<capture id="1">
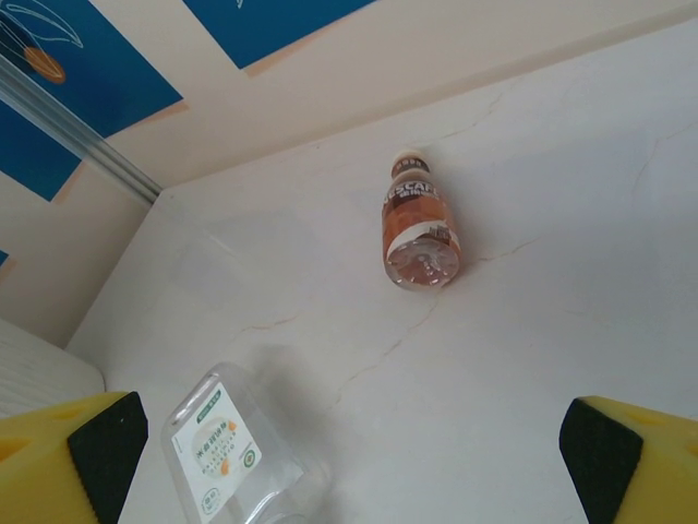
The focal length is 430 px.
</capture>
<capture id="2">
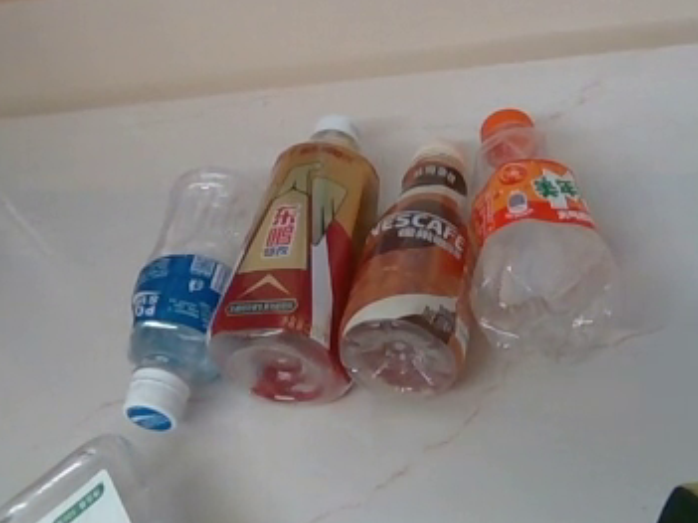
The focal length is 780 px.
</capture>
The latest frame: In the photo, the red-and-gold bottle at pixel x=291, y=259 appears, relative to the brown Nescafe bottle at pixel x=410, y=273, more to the left.
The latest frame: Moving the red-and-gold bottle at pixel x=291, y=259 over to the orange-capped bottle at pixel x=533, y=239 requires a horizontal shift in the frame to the right.
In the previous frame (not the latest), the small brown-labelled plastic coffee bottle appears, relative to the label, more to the right.
